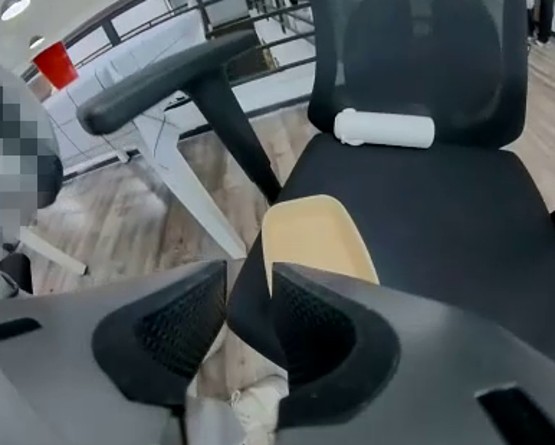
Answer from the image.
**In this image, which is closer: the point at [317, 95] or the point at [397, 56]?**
point at [397, 56]

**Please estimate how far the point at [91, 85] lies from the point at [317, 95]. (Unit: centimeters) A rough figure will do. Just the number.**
44

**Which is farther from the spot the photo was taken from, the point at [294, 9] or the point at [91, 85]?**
point at [294, 9]

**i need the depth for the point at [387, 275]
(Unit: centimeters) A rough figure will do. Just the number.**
29

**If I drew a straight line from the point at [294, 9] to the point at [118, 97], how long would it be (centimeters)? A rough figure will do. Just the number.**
137

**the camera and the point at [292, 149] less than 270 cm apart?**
Yes.

